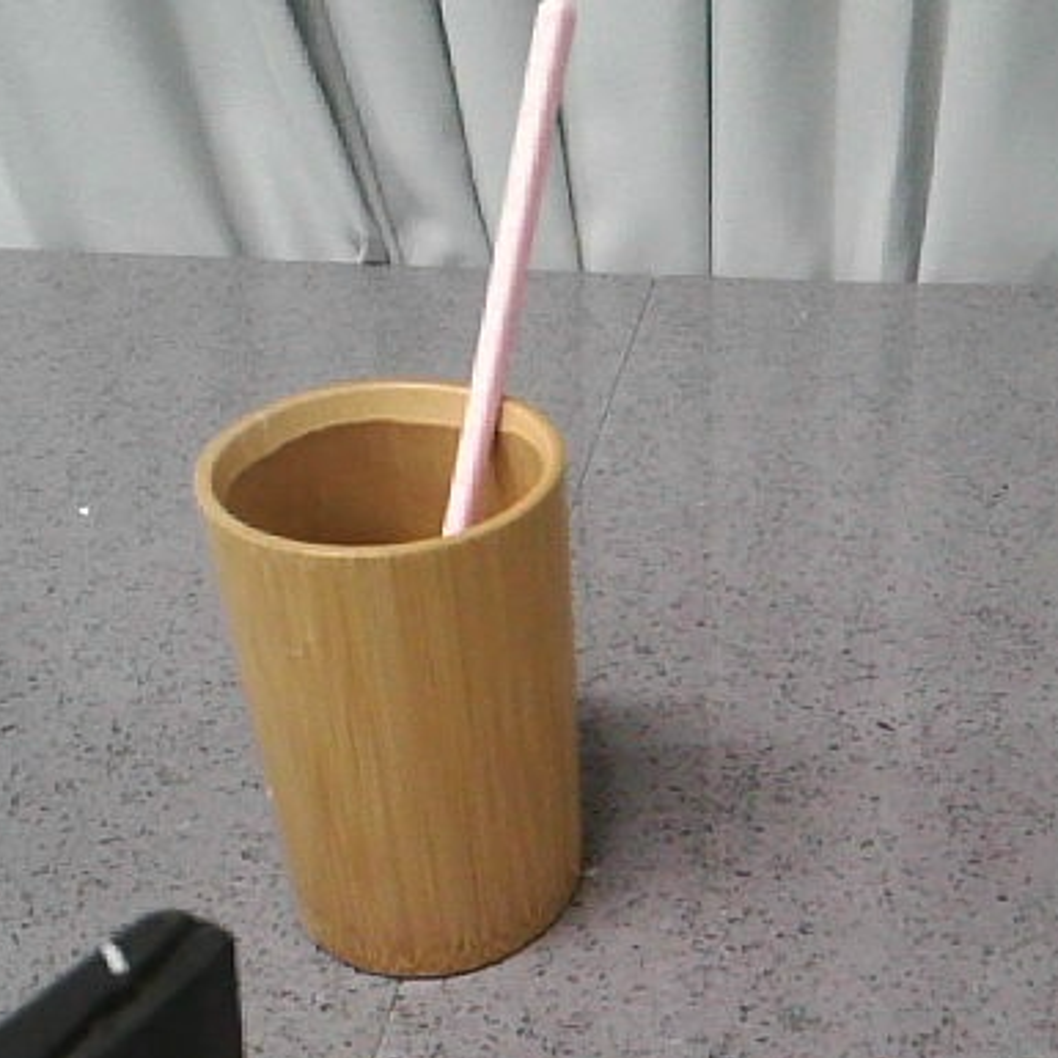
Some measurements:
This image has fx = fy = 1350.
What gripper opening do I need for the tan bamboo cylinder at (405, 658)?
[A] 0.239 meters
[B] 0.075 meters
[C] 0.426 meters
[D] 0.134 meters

[B] 0.075 meters

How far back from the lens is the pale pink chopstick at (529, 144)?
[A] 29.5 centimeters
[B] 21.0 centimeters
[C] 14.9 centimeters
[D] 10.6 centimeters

[A] 29.5 centimeters

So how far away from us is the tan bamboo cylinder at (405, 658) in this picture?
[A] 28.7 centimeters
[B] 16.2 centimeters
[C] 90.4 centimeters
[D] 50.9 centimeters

[A] 28.7 centimeters

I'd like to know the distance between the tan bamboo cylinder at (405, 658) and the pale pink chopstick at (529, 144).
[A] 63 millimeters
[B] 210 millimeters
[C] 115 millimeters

[C] 115 millimeters

